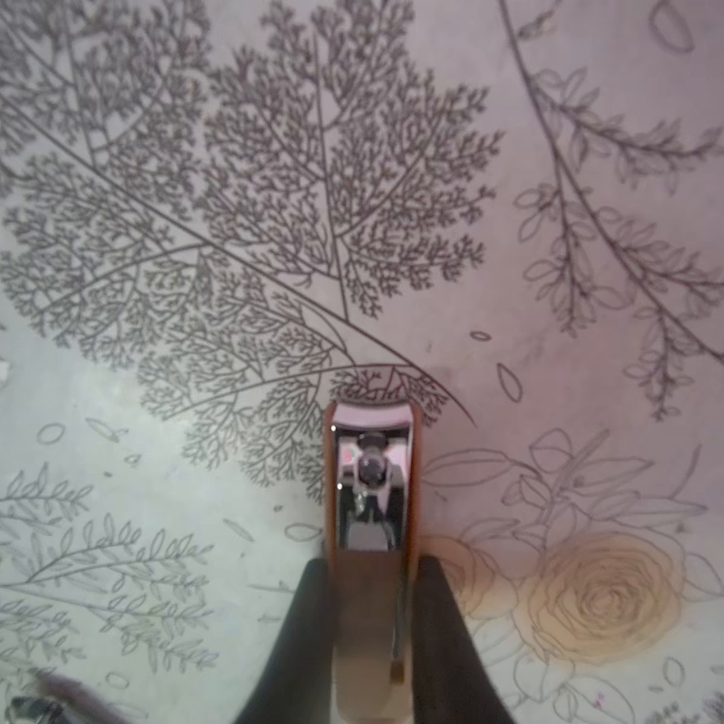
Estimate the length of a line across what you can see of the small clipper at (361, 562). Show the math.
Actual size: about 1.8 cm
Endpoints: (328, 562), (416, 562)
Apparent size = 416 - 328 = 88 px
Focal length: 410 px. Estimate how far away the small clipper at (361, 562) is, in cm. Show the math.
Distance = focal length * actual size / apparent size = 410 * 1.8 / 88 = 8.4 cm
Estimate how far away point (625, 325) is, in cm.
7.9
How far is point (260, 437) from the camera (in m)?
0.09
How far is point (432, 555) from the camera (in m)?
0.10
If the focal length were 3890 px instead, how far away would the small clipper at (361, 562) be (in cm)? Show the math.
Distance = focal length * actual size / apparent size = 3890 * 1.8 / 88 = 79.6 cm
